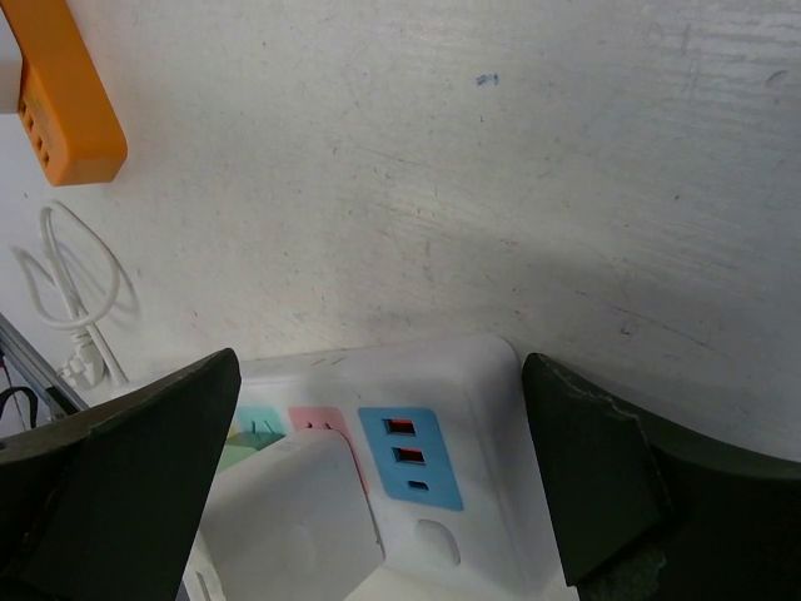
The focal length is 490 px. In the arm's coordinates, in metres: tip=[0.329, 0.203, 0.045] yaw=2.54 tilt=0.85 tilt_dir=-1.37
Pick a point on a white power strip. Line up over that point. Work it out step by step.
White power strip: at (457, 497)
Going straight down, the gripper lands at: (425, 339)
Error right in the image ≈ 0.024 m
Error up in the image ≈ -0.044 m
Image right, in the arm's axes = (cos(yaw), sin(yaw)) = (cos(2.54), sin(2.54)) = (-0.824, 0.566)
Image up, in the arm's axes = (-sin(yaw), cos(yaw)) = (-0.566, -0.824)
Move = error right × image right + error up × image up = 0.024 × (-0.824, 0.566) + (-0.044) × (-0.566, -0.824) = (0.005, 0.050) m
Goal = tip + move = (0.329, 0.203) + (0.005, 0.050) = (0.334, 0.253) m
Distance to move = √(0.005² + 0.050²) = 0.050 m
Lined up already (within 0.02 m)? 0.050 ≥ 0.02, so no
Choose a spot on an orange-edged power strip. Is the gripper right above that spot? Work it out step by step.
Orange-edged power strip: at (68, 115)
Going straight down, the gripper lands at: (425, 339)
Error right in the image ≈ -0.220 m
Error up in the image ≈ 0.076 m
Image right, in the arm's axes = (cos(yaw), sin(yaw)) = (cos(2.54), sin(2.54)) = (-0.824, 0.566)
Image up, in the arm's axes = (-sin(yaw), cos(yaw)) = (-0.566, -0.824)
Move = error right × image right + error up × image up = -0.220 × (-0.824, 0.566) + 0.076 × (-0.566, -0.824) = (0.138, -0.187) m
Goal = tip + move = (0.329, 0.203) + (0.138, -0.187) = (0.467, 0.016) m
Distance to move = √(0.138² + (-0.187)²) = 0.232 m
Lined up (within 0.02 m)? 0.232 ≥ 0.02, so no
